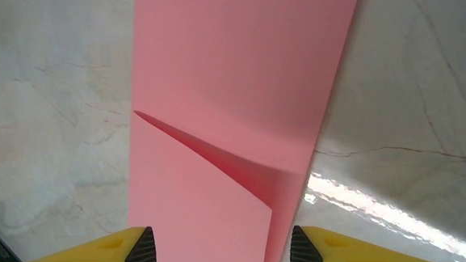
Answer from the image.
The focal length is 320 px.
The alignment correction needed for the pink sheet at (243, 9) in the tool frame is 0.3 inches to the right and 2.3 inches up.
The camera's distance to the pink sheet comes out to 4.6 inches.
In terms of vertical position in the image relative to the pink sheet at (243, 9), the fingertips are further down.
